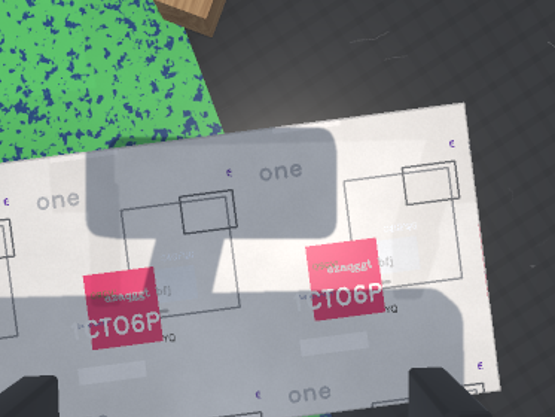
Prompt: Not the pixel distance, the real one: how far is the spot at (396,265) from the box near (189,280)?
Response: 74 millimetres.

Prompt: Not the pixel distance, the real one: how far is the spot at (392,376) from the spot at (354,320)?
Response: 24 millimetres.

Prompt: Not the pixel distance, the real one: how far is the spot at (441,216) from the spot at (329,112)?
Response: 85 millimetres.

Prompt: Not the pixel distance, the real one: how far is the spot at (212,55) from the spot at (362,312)?
Response: 138 millimetres.

Prompt: Range to the box near (189,280)?
Response: 186 millimetres.

